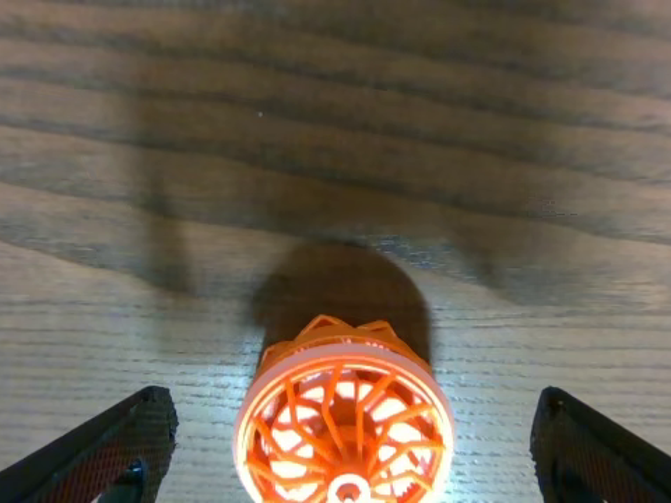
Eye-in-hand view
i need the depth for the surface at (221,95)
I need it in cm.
10.7
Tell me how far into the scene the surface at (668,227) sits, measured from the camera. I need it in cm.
11.5
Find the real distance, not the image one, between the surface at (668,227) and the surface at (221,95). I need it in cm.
11.8
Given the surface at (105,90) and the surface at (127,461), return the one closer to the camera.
surface at (127,461)
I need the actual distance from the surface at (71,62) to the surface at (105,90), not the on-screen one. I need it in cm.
0.9
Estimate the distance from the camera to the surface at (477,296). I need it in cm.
11.9
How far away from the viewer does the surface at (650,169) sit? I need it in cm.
11.2
